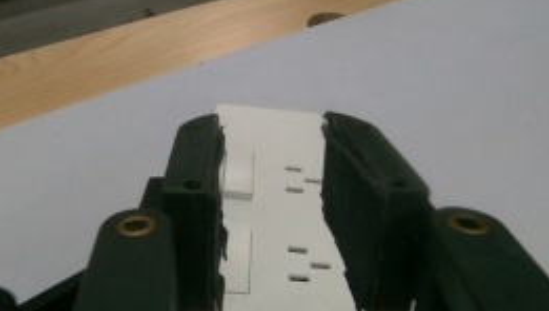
please estimate depth for the spot at pixel <72, 236>
Tell me briefly.
Looks like 8.2 in.
The spot at pixel <76, 70> is how far from the camera? Answer in a sentence.
The camera is 12.4 in from the spot at pixel <76, 70>.
depth from camera for the spot at pixel <394, 26>
Tell me briefly.
Estimated at 14.9 in.
